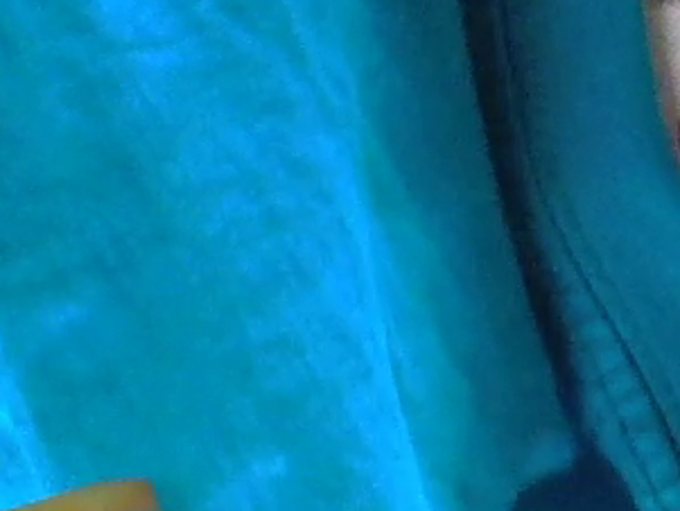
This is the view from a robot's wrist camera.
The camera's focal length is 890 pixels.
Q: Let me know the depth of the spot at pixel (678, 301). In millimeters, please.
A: ~97 millimeters.
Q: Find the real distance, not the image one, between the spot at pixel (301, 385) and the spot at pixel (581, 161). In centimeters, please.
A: ~6.5 centimeters.
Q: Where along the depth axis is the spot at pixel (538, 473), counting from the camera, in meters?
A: ~0.107 meters.
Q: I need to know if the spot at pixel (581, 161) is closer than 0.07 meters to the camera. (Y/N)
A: N.
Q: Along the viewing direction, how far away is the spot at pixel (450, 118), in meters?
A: ~0.097 meters.
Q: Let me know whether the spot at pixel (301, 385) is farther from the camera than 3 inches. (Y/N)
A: Y.
